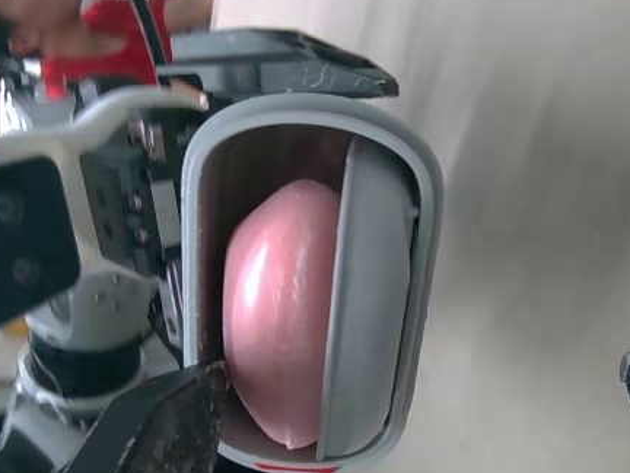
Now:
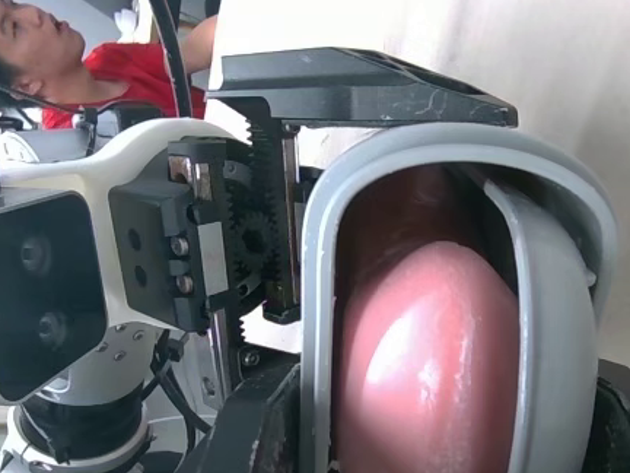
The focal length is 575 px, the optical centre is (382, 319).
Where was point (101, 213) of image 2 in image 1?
[73, 174]
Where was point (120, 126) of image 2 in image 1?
[99, 93]
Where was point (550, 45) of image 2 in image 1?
[502, 21]
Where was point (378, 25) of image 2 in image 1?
out of view
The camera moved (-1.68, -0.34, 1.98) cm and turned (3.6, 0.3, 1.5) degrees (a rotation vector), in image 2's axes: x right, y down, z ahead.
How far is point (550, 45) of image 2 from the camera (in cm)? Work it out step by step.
In image 1: (502, 21)
Lens distortion: small
Without the rotation = (502, 21) rotated by (-3.6, -0.3, -1.5) degrees = (488, 63)
Shift in x = 488 - 550 = -62 px
Pixels from centre = 488 - 382 = 106 px
Depth = (focal length × move right - pixels from centre × move ahead) / shift = (575 × (-1.68) - 106 × 1.98) / (-62) = (-966 - 209.88) / (-62) = -1175.88 / (-62) = 19.0 cm
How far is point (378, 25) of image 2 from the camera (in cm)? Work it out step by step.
In image 1: out of view, so can't triangulate
Depth ≈ 30.7 cm
